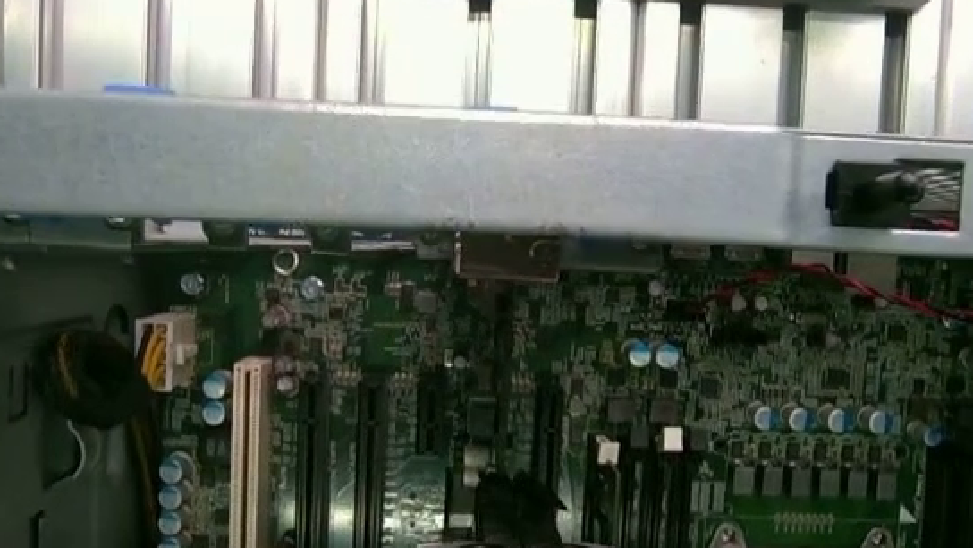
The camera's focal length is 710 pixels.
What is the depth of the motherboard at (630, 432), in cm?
25.2
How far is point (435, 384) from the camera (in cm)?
24.7
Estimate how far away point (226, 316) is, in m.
0.245
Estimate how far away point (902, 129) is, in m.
0.268
